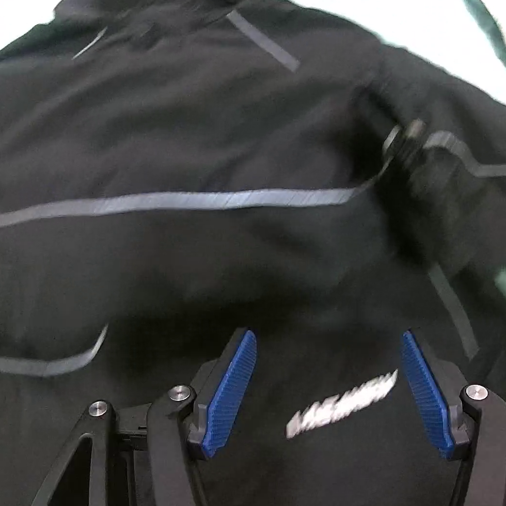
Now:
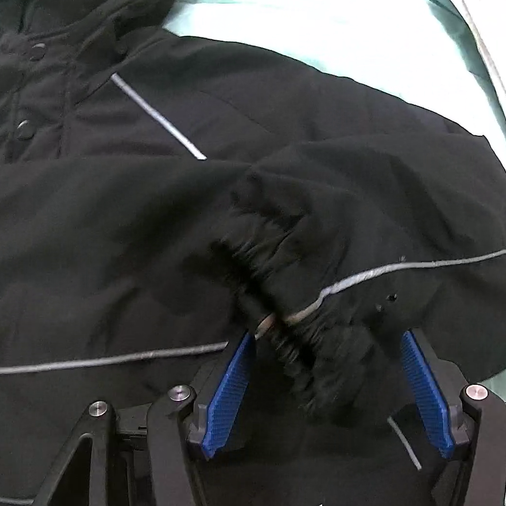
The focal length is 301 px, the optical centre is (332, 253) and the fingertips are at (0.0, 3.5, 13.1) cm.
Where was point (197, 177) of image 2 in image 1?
[308, 84]
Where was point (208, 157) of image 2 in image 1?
[314, 74]
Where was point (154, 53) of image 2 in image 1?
[262, 4]
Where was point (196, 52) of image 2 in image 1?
[295, 9]
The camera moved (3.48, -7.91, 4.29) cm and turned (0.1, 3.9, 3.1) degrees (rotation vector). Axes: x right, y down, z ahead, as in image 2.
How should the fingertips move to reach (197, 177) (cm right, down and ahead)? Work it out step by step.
Match in image 1: (308, 84)
Lens distortion: too large to triangulate
Estimated depth ≈ 14.8 cm
Right of the camera ≈ -7.3 cm
Down from the camera ≈ -4.2 cm
From the fingertips = (right, down, depth) − fingertips = (-7.3, -4.2, 14.8) − (0.0, 3.5, 13.1) = (-7.3, -7.7, 1.7) cm
Would closing now pinch that exact spot? no
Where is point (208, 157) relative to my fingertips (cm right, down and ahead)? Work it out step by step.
Match in image 1: (314, 74)
Lens distortion: too large to triangulate
Estimated depth ≈ 15.6 cm
Right of the camera ≈ -7.1 cm
Down from the camera ≈ -5.5 cm
From the fingertips = (right, down, depth) − fingertips = (-7.1, -5.5, 15.6) − (0.0, 3.5, 13.1) = (-7.1, -9.0, 2.5) cm
Would closing now pinch that exact spot? no
